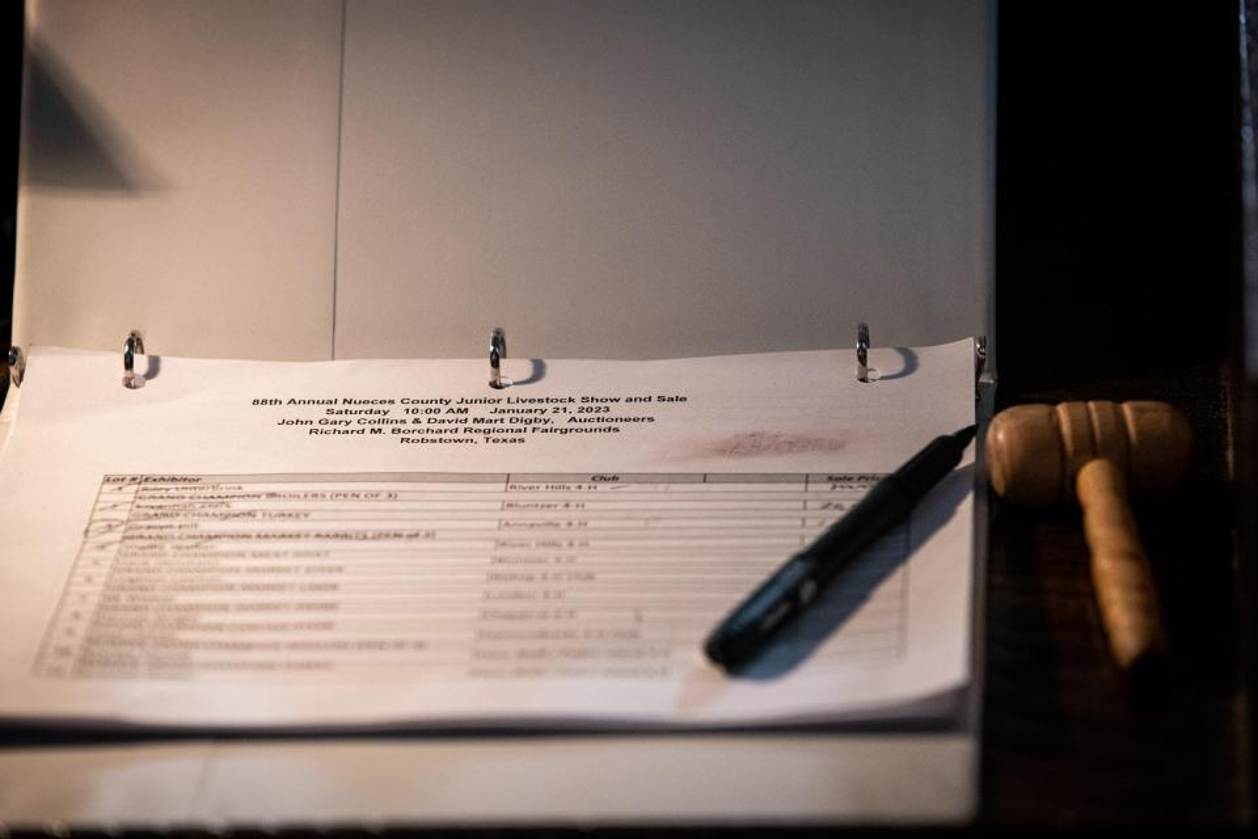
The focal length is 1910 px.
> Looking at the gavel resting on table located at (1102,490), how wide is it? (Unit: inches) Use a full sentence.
To fit around the gavel resting on table located at (1102,490), the fingers should spread 2.1 inches.
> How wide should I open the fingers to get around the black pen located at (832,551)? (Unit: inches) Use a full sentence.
The real-world width of the black pen located at (832,551) is close to 0.4 inches.
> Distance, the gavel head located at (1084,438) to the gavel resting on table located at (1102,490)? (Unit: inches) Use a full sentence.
As the crow flies, the gavel head located at (1084,438) to the gavel resting on table located at (1102,490) is 0.8 inches.
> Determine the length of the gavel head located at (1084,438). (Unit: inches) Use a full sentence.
The span of the gavel head located at (1084,438) along its longest direction is 2.4 inches.
